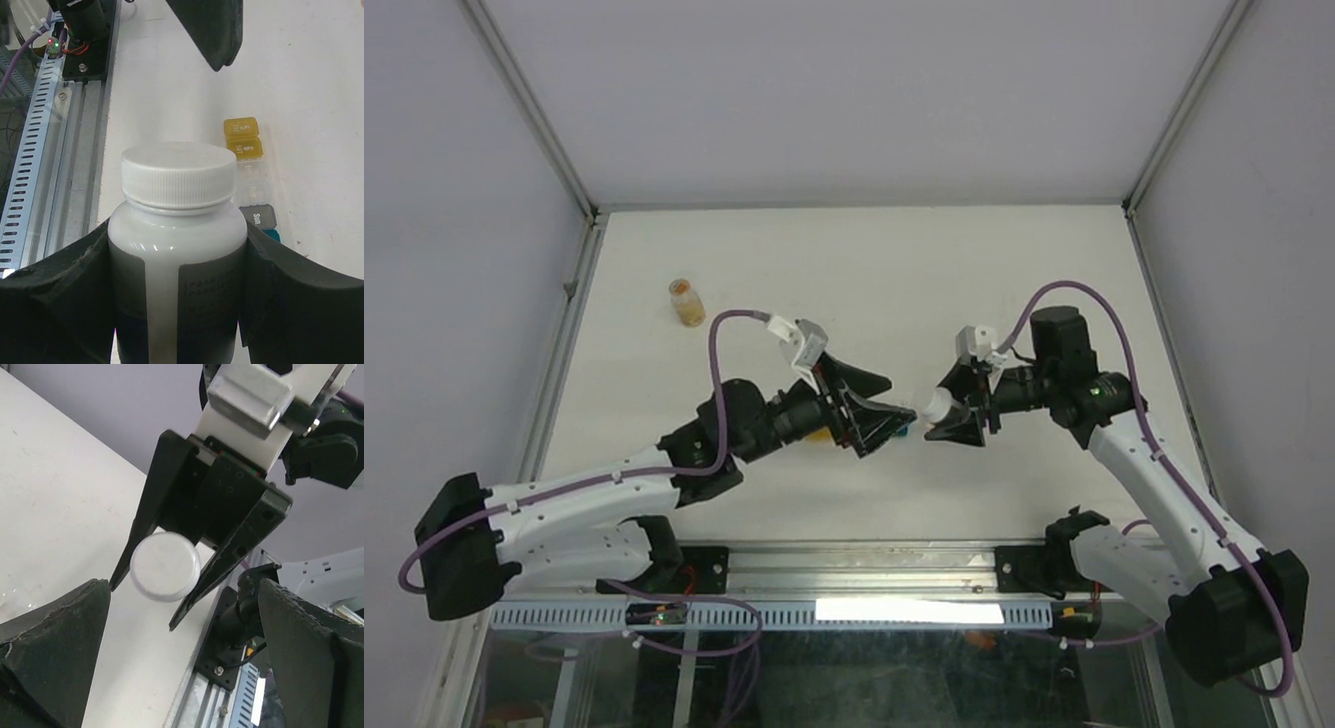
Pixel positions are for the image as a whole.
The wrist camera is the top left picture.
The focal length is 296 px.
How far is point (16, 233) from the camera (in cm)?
36.2
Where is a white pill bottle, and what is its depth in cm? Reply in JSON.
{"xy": [178, 251], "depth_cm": 9.2}
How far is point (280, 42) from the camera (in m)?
0.45
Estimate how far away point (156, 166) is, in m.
0.09
